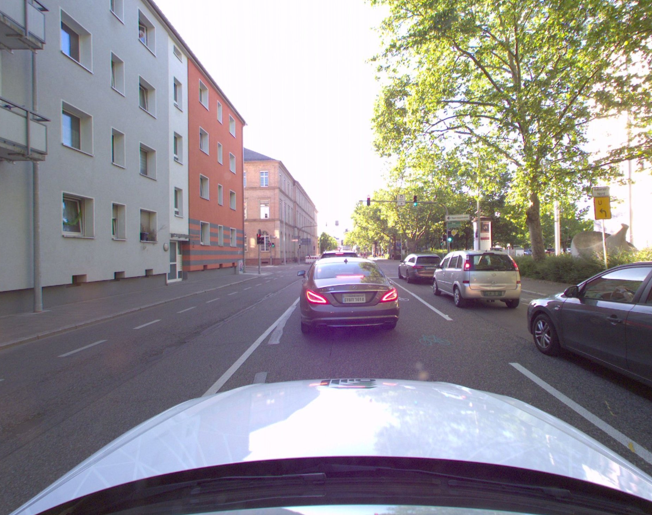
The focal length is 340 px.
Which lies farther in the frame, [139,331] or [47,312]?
[47,312]

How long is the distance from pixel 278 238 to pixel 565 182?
1324 inches

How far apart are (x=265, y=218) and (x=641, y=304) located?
4383 cm

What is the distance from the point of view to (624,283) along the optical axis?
366 cm

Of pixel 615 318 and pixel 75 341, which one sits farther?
pixel 75 341

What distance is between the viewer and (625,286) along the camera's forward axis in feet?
13.0

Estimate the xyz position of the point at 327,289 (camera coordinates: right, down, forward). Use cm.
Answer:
(3, 52, 578)

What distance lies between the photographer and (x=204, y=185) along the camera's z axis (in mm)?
21249

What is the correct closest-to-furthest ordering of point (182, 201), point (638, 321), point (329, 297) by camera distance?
point (638, 321), point (329, 297), point (182, 201)

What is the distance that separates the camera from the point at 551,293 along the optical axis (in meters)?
5.01

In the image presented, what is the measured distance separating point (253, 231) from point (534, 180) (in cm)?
3510

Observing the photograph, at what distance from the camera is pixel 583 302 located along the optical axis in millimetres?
4152

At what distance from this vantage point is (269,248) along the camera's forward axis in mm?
45349

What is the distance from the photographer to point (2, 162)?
28.7ft

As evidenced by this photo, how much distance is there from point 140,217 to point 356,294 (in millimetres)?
12257

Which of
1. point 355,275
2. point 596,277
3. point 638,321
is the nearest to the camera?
point 638,321

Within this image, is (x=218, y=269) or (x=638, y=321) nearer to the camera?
(x=638, y=321)

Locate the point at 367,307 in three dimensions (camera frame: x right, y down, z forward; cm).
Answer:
(71, 83, 573)

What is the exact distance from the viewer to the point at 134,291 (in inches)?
559

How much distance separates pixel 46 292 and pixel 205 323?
19.0 ft

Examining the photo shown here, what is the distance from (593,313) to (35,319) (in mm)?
11358

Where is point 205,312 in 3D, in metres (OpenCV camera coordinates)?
(-3.34, 1.49, 9.69)

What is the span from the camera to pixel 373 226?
7125 cm
